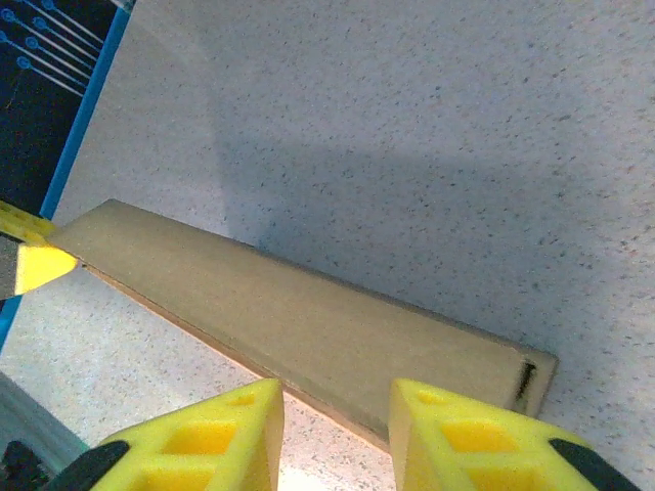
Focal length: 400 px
Distance of point (343, 344) from the lens in centimetres? Round it. -> 15 cm.
depth of point (584, 223)
Give it in centimetres. Round it. -> 27 cm.
Depth to point (372, 422), please. Give it in centimetres. Round it. -> 12 cm.
Is point (170, 284) in front of point (172, 75), as seen from the camera? Write 1 for yes and 0 for no. -> 1
depth of point (335, 64)
Give it in centimetres. Round it. -> 42 cm.
